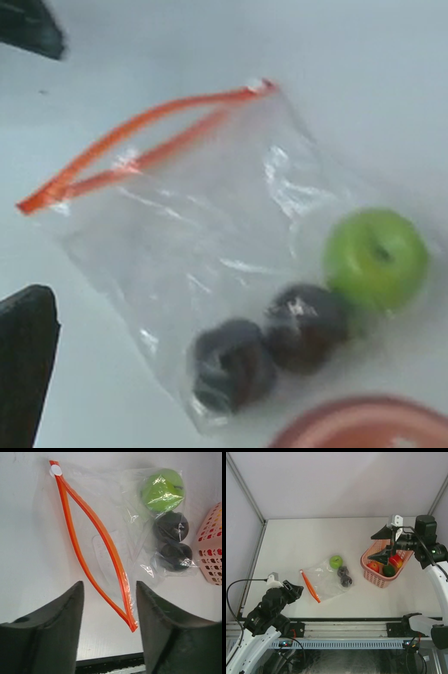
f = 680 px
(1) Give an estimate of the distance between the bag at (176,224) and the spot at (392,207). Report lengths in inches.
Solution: 7
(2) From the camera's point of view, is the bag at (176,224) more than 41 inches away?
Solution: no
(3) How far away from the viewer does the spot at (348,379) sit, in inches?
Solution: 20
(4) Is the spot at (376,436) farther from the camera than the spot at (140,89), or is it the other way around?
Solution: spot at (140,89)
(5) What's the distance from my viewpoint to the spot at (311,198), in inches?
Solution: 23
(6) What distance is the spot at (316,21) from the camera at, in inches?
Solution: 27
